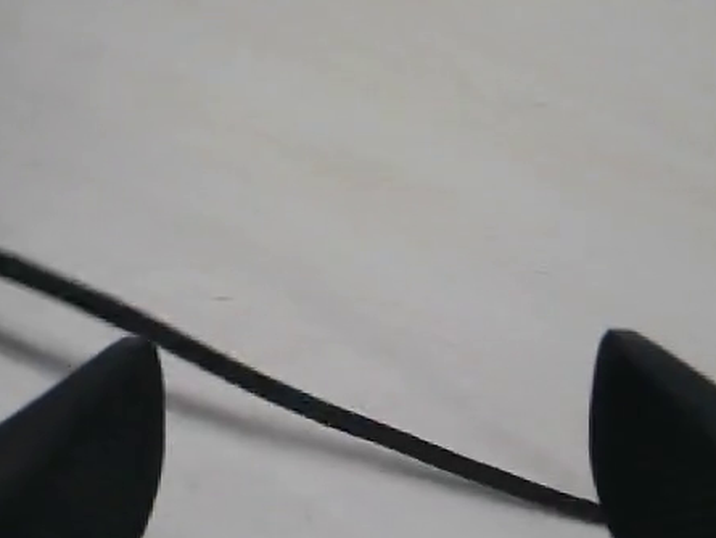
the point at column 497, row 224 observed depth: 0.333 metres
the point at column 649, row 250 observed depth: 0.349 metres
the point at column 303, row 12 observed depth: 0.353 metres
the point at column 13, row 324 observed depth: 0.261 metres
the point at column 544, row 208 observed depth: 0.343 metres
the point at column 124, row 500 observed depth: 0.106 metres
